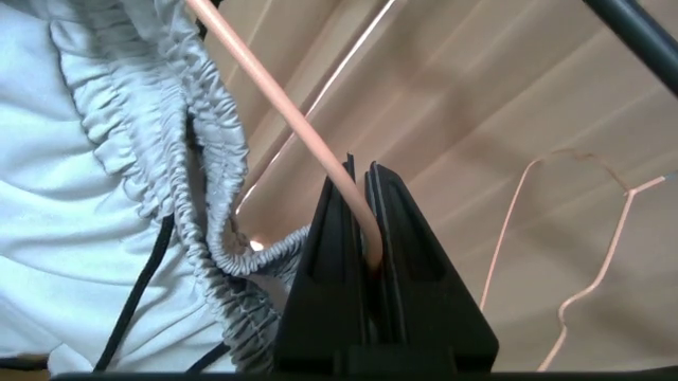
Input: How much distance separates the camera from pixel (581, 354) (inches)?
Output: approx. 25.3 in
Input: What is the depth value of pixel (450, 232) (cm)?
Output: approx. 67.1 cm
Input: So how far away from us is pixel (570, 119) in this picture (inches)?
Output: approx. 19.0 in
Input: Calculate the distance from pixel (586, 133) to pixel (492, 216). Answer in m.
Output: approx. 0.195 m
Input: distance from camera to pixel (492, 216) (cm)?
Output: approx. 60.8 cm
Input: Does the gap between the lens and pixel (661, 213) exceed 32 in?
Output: no
